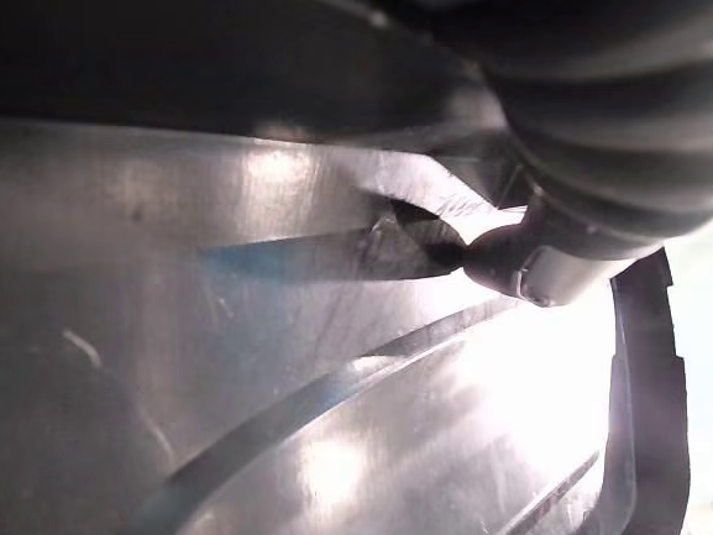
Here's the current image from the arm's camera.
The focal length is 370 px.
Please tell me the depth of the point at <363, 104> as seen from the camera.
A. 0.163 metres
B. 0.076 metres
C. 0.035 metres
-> B.
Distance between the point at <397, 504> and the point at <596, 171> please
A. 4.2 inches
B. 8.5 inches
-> A.
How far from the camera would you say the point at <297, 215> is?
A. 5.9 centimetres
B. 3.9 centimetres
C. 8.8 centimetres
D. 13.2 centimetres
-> C.
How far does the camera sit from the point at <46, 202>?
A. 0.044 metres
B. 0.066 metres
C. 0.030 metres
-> B.
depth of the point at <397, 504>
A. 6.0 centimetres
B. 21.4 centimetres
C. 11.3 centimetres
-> C.
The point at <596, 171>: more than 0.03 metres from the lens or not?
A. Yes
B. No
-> A.
